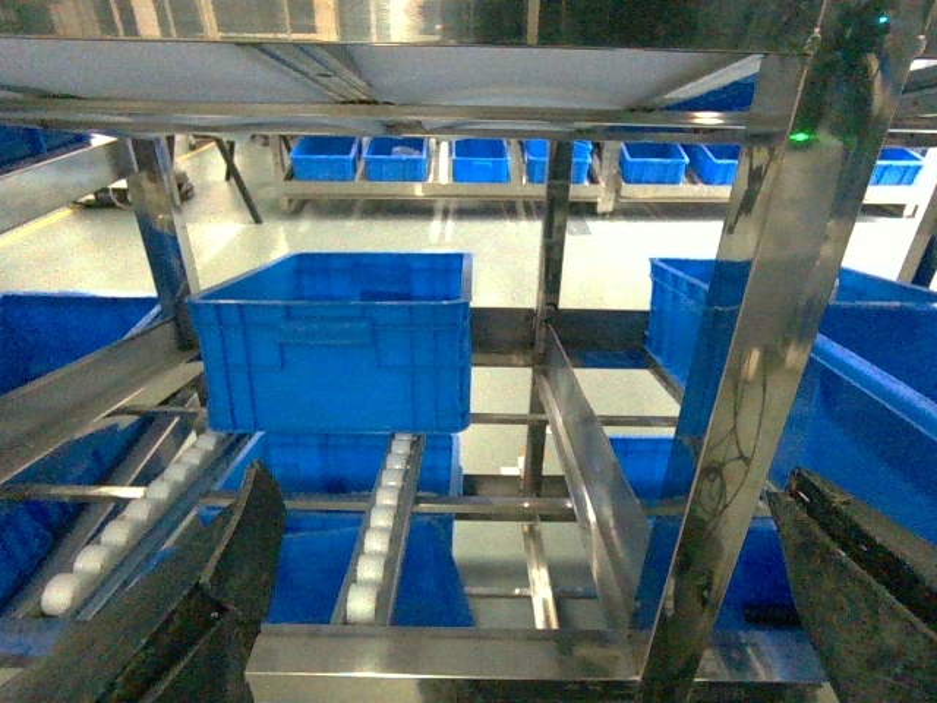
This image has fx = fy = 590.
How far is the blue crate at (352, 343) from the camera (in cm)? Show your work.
Actual size ≈ 30.7 cm
Endpoints: (201, 343), (470, 343)
Size in pixels = 470 − 201 = 269 px
Depth = focal length × actual size / size in pixels = 590 × 30.7 / 269 = 67.3 cm
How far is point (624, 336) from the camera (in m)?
1.101
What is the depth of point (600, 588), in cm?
55.3
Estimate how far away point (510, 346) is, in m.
1.111
